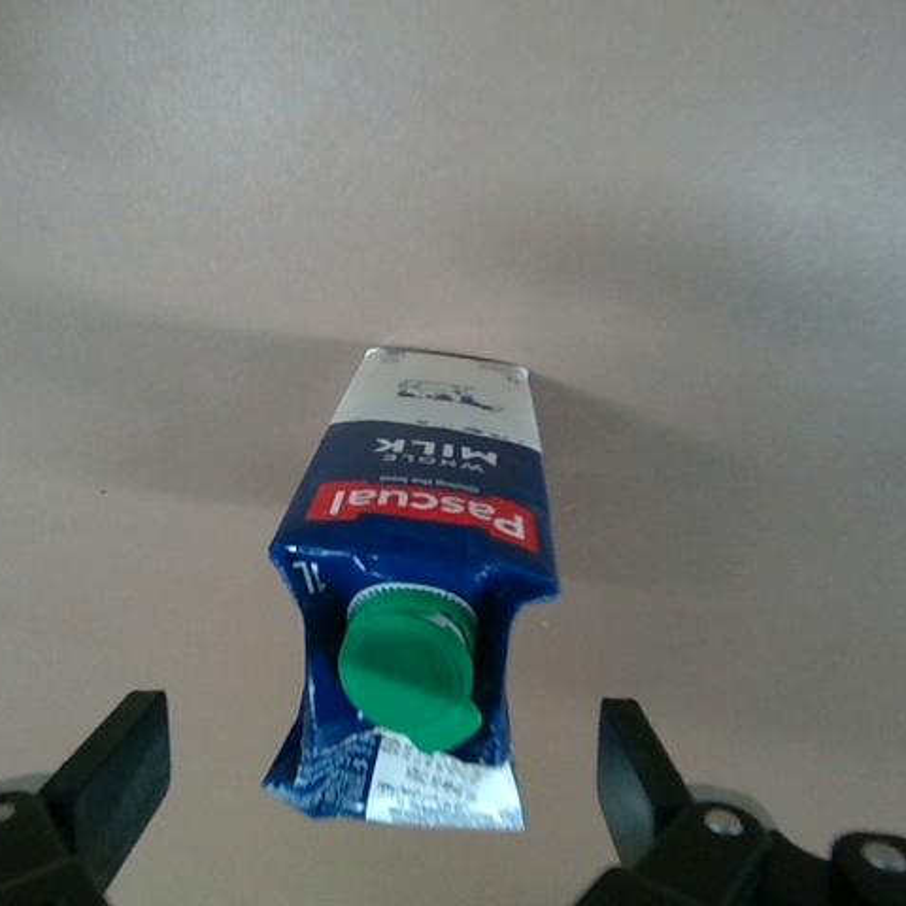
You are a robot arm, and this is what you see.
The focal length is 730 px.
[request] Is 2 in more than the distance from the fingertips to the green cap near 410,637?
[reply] yes
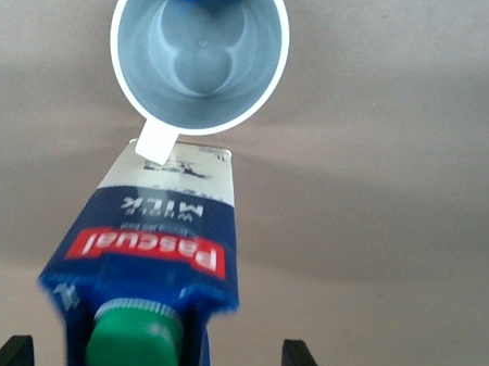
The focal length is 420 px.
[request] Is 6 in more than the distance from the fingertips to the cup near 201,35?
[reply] no
